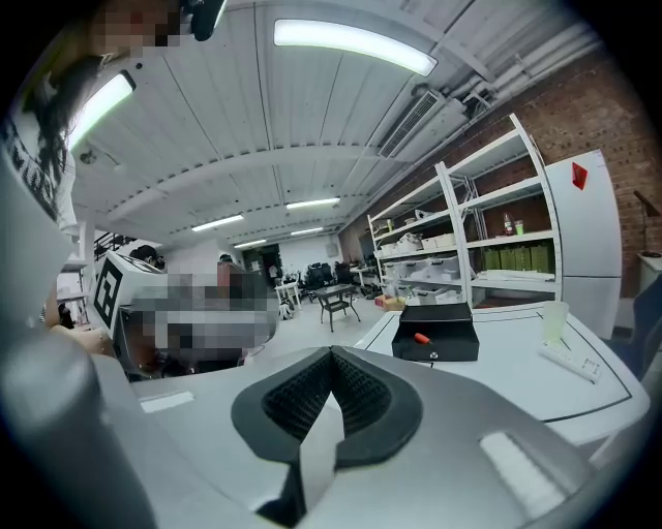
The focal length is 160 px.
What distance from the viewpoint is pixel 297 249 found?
17.085ft

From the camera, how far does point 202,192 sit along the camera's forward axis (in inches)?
87.70

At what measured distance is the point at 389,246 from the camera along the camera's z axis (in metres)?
2.789

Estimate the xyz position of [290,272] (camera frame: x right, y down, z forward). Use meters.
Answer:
(-1.336, 0.101, 5.089)

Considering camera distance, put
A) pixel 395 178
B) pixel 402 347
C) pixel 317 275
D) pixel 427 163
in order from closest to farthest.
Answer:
pixel 402 347
pixel 427 163
pixel 395 178
pixel 317 275

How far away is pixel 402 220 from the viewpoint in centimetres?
319.0

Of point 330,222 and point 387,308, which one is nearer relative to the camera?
point 387,308

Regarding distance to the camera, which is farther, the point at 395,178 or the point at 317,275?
the point at 317,275

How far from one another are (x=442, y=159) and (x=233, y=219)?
409.0 cm

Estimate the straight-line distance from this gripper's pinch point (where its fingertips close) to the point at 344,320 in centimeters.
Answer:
289.6

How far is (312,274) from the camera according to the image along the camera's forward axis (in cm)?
521.1

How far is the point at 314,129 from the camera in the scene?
1691mm

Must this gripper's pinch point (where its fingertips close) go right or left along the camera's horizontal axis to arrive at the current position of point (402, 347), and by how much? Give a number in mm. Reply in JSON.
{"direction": "right", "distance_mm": 215}

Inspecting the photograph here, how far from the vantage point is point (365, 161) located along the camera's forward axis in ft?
8.701

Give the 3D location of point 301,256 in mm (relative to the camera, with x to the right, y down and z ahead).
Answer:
(-979, -423, 5225)

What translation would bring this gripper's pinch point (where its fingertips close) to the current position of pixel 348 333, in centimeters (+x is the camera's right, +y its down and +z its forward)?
(28.4, 95.3, 223.8)

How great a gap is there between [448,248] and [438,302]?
28.06 inches

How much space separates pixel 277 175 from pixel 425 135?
2.485m

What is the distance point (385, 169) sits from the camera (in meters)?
3.029

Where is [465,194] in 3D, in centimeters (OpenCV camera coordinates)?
(185.3, -102.1, 162.1)

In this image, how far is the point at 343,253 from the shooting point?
18.784 ft

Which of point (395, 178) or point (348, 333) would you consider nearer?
point (348, 333)

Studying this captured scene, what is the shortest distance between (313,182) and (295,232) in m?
2.197

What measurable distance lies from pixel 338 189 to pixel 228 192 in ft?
8.373

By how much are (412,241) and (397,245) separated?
31.3 centimetres

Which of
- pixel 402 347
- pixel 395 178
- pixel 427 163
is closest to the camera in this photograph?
pixel 402 347

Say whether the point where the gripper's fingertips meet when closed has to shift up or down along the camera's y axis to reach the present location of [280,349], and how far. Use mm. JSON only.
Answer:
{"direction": "down", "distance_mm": 1168}
